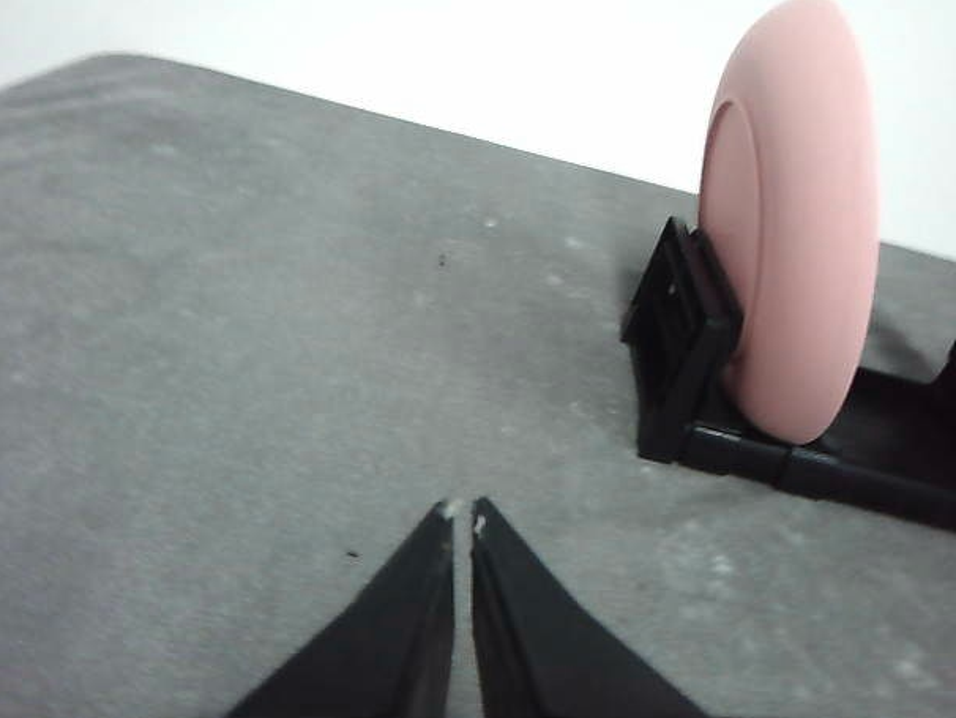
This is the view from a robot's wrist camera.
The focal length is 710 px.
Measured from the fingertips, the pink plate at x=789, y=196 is 19.8 centimetres away.
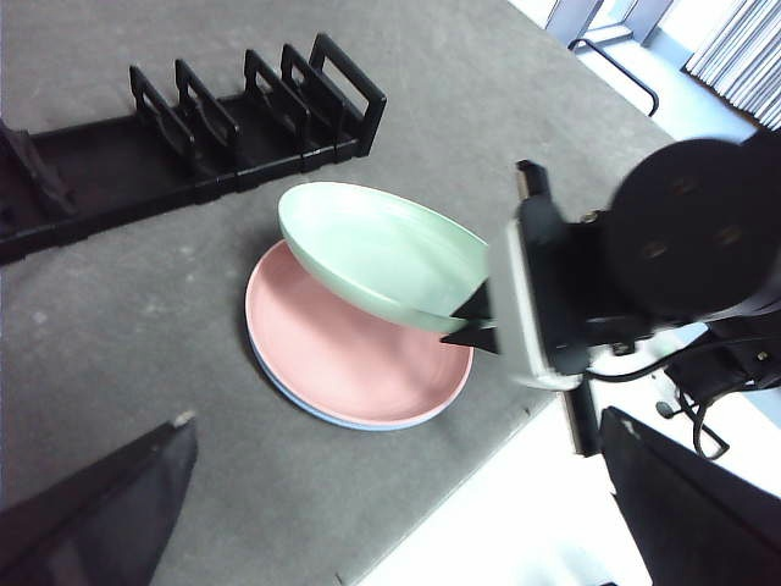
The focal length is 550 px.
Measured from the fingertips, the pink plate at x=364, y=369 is 34.7 centimetres away.
